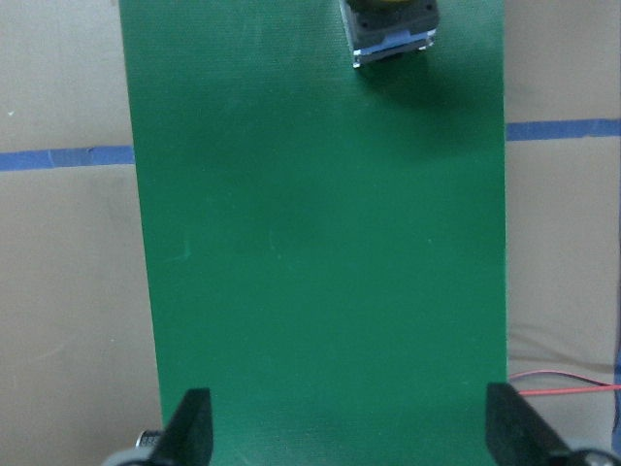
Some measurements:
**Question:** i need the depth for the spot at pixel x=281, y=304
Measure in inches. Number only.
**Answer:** 7.4

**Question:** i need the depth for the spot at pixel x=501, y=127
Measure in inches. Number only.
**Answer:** 7.1

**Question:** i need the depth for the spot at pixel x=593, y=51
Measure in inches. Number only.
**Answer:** 9.6

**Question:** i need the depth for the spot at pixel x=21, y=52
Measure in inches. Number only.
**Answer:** 9.7

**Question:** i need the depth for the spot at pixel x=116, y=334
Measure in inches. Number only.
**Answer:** 10.5

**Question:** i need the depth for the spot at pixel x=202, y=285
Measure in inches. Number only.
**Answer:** 7.3

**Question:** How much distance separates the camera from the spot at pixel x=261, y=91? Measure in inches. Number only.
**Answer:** 7.0

